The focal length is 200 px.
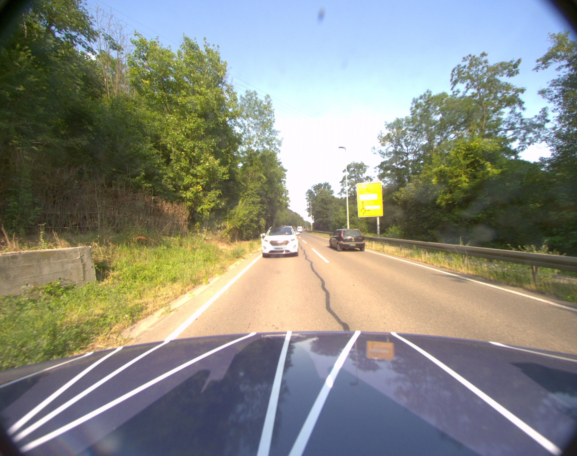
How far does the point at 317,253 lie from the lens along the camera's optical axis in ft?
41.3

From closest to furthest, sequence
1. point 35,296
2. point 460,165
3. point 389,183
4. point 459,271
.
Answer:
point 35,296 < point 459,271 < point 460,165 < point 389,183

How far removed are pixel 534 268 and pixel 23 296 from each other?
416 inches

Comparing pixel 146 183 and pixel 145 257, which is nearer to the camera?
pixel 145 257

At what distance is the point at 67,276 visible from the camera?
4243mm

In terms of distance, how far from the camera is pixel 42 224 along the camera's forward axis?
536 centimetres

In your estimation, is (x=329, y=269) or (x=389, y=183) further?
(x=389, y=183)

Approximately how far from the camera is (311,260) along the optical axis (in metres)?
10.2

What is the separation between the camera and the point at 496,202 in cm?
1051

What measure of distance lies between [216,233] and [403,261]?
12.8 meters

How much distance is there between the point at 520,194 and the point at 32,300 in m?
17.3

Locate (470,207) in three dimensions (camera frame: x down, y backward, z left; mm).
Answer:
(-1204, -10846, -9667)

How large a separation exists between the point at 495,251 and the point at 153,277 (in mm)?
14498

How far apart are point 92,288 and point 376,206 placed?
20.6 m

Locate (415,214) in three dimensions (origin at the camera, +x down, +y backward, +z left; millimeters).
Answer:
(-1203, -15581, -9642)

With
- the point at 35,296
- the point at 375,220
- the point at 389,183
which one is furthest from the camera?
the point at 375,220

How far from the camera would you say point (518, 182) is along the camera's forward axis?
878 cm

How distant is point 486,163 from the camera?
1011 centimetres

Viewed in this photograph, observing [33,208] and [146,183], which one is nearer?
[33,208]

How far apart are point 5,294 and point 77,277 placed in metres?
1.17

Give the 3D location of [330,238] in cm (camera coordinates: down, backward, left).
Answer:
(113, -2947, -601)

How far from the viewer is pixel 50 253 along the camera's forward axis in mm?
4444

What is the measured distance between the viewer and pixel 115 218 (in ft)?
23.0
